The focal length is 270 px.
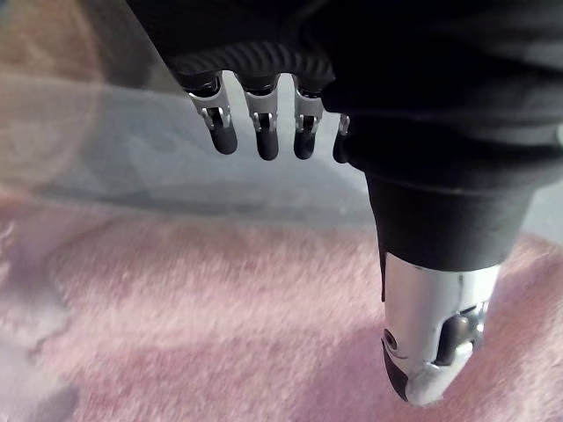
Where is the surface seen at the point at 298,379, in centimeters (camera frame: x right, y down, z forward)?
(0.5, 9.2, 15.8)

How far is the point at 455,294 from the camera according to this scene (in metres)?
0.067

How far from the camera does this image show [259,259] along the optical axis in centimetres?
17.4

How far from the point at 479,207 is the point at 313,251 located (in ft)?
0.423

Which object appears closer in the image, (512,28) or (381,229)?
(512,28)

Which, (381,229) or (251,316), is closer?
(381,229)

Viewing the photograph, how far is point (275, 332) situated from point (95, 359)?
99 mm

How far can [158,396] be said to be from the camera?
0.487ft

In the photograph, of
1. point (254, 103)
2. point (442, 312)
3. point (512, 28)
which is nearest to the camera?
point (512, 28)

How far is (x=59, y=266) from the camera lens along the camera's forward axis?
156 millimetres

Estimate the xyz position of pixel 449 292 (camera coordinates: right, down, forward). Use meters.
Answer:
(0.039, 0.018, 0.067)

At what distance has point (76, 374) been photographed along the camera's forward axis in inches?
5.75

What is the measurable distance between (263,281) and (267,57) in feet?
0.422

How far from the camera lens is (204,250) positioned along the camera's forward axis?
0.170 metres

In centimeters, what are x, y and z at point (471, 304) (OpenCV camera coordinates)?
(4.5, 2.1, 6.8)

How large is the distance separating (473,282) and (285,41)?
72 millimetres

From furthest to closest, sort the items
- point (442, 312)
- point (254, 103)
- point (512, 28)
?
point (254, 103)
point (442, 312)
point (512, 28)

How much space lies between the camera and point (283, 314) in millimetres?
168

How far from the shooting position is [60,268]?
155mm

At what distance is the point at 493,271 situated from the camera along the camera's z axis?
0.064 m

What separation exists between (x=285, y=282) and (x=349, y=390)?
0.071 metres

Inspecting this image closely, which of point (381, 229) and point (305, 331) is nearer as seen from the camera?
point (381, 229)

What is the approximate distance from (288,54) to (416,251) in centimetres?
5.9
